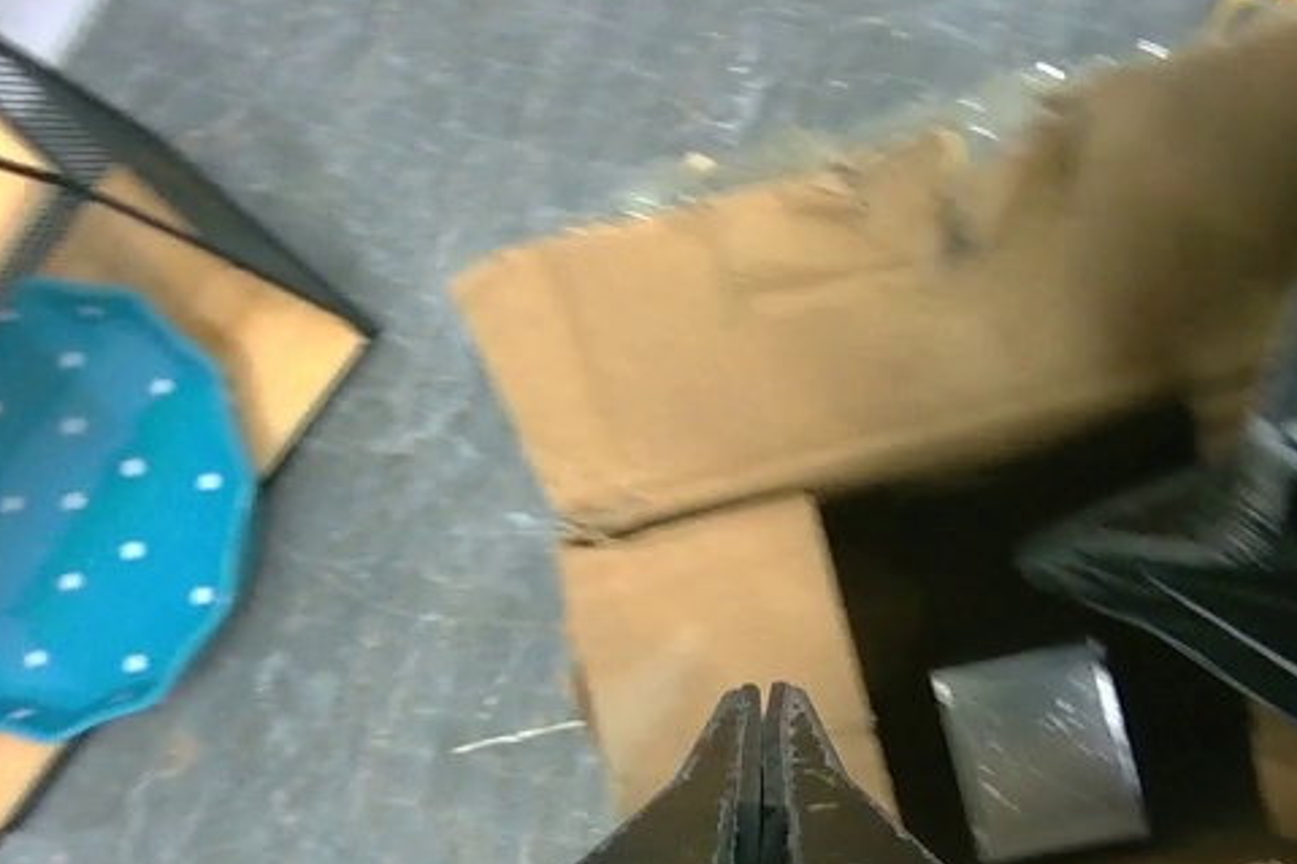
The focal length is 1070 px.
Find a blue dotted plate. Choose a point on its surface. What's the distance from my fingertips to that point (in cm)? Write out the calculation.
Where the fingertips would meet: pixel (764, 711), depth ≈ 14.9 cm
Blue dotted plate: pixel (71, 467), depth ≈ 46.0 cm
Ahead = object depth - fingertip depth = 46.0 - 14.9 = 31.1 cm
Right of the fingertips ≈ -30.7 cm
Down from the fingertips ≈ -6.7 cm
Total distance = √(ahead² + right² + down²) = √(31.1² + (-30.7)² + (-6.7)²) = 44.2 cm
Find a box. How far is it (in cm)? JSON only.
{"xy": [805, 396], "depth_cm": 18.3}
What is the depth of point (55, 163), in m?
0.30
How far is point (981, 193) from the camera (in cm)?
16.7
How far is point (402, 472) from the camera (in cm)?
45.7
